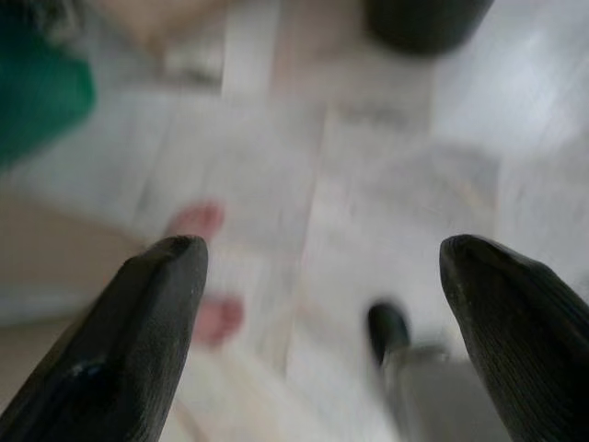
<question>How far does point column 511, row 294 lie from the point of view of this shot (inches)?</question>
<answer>Approx. 2.8in.</answer>
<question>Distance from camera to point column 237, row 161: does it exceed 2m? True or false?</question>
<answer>False.</answer>
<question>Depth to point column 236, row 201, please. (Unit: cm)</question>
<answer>Approx. 76.3cm.</answer>
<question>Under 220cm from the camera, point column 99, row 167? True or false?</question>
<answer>True.</answer>
